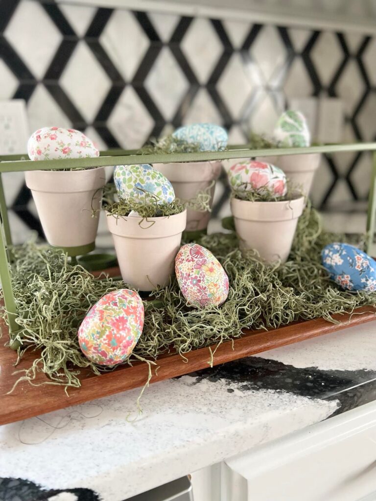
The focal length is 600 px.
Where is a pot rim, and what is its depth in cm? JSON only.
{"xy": [146, 226], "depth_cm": 51.7}
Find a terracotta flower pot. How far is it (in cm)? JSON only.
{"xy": [68, 205], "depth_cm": 54.1}
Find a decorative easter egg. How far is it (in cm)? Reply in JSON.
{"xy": [112, 328], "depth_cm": 45.2}
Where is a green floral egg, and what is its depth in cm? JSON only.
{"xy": [143, 184], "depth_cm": 52.1}
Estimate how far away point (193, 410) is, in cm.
44.8
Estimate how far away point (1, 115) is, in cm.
75.5
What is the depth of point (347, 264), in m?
0.568
